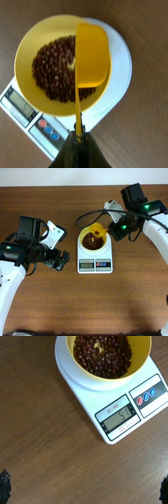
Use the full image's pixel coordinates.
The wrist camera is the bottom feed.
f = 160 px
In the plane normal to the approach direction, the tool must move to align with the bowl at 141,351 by 0.080 meters to the right and 0.066 meters up.
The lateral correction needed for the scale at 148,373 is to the right.
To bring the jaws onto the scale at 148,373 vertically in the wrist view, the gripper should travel 0.030 meters up.
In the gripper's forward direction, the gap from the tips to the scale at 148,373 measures 0.234 meters.
